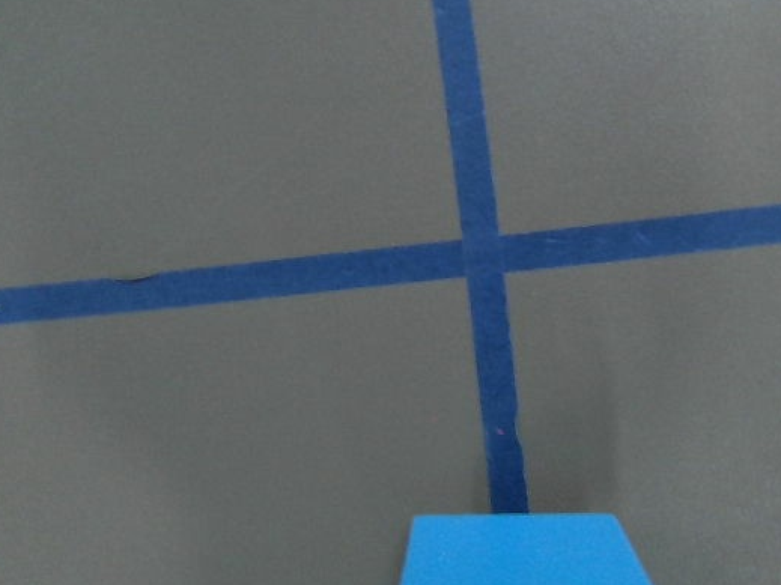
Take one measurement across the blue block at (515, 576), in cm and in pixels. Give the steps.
True size ≈ 4.7 cm
Edge pixels: (402, 576), (647, 576)
Size in the image = 647 − 402 = 245 px
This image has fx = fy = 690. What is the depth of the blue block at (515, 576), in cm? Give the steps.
Distance = focal length × true size / size in the image = 690 × 4.7 / 245 = 13.2 cm
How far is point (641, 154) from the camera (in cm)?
18.2
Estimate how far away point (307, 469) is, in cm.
19.0
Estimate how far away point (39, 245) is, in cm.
19.5
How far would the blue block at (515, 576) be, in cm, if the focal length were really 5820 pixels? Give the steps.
Distance = focal length × true size / size in the image = 5820 × 4.7 / 245 = 111.6 cm
